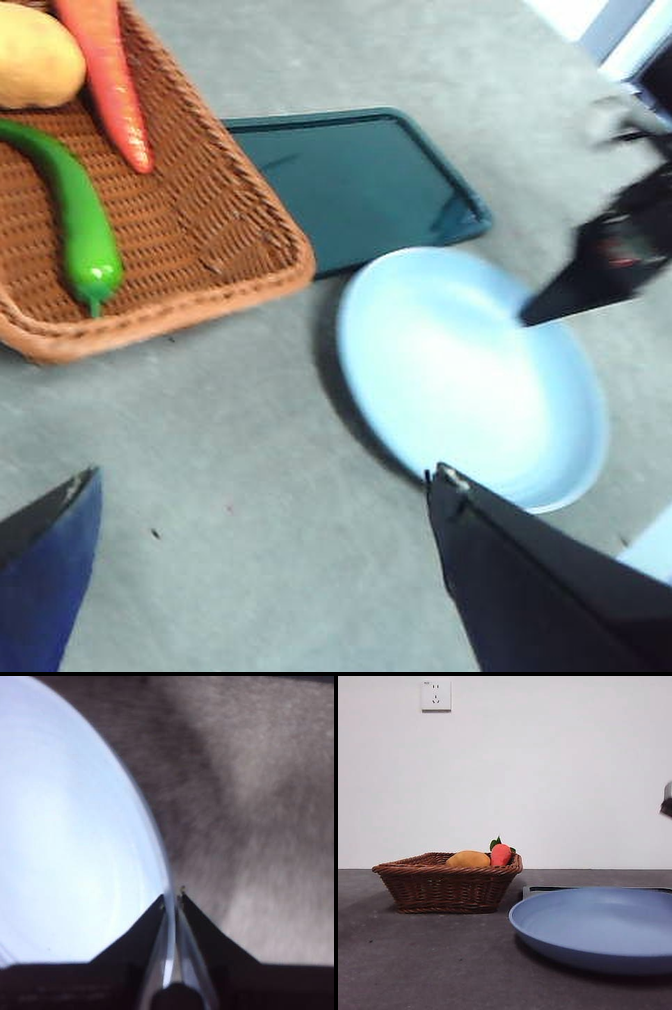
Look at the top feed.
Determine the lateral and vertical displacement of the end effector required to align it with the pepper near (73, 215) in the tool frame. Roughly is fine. 11 centimetres left, then 1 centimetre up
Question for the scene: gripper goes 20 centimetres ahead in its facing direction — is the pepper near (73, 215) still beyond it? Yes
